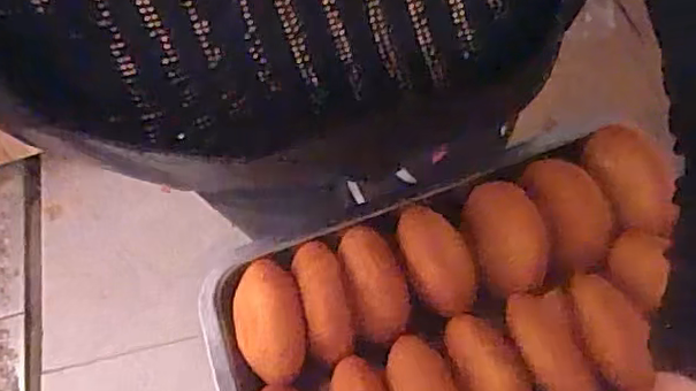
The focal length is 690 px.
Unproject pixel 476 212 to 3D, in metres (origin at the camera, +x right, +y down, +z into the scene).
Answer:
(0.092, 0.012, 0.486)

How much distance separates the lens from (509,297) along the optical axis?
0.443 meters

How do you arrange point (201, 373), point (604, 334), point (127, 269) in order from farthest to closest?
1. point (127, 269)
2. point (201, 373)
3. point (604, 334)

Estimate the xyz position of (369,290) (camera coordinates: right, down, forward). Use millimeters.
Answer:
(15, 63, 452)

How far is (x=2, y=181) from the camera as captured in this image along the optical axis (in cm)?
151.4

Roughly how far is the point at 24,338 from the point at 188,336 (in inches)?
12.26

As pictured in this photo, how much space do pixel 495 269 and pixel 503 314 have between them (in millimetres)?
34

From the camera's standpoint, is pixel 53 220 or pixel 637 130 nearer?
pixel 637 130

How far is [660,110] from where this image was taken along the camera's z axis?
0.436 meters

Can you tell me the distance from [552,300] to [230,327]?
0.710ft

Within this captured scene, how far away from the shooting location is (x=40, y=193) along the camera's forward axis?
1.504 metres

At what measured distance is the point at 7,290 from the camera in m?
1.401

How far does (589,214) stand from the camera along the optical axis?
45.7cm

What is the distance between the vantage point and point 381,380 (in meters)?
0.424

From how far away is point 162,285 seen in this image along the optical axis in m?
1.413

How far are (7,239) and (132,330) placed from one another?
1.108 feet

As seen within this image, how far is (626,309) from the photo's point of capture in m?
0.420

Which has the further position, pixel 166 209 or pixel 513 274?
pixel 166 209

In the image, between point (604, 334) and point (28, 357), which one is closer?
point (604, 334)

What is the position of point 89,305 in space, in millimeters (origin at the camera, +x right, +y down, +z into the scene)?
(-518, 221, 1403)

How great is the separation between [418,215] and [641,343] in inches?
6.40

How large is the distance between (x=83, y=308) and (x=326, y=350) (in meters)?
1.093

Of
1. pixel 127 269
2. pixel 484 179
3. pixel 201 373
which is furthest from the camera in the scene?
pixel 127 269
